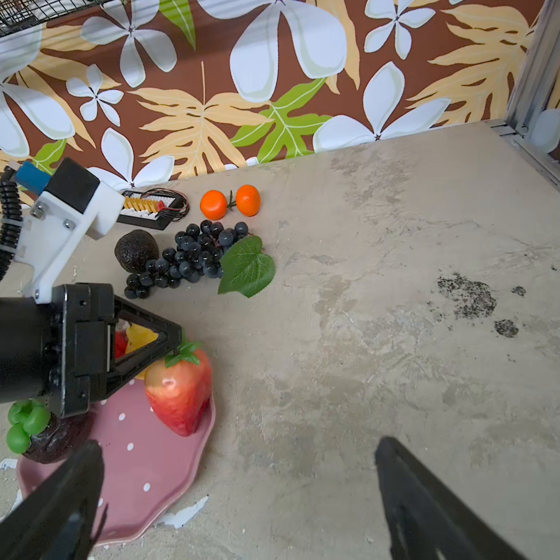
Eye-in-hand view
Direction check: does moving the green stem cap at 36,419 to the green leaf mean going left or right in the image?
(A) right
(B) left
(A)
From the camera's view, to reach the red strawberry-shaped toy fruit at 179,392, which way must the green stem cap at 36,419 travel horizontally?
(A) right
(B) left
(A)
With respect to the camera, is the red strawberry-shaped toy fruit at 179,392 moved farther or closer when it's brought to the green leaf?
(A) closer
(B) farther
(B)
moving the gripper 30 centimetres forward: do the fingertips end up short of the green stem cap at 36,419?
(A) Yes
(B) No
(B)
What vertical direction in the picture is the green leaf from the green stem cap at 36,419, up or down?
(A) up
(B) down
(A)
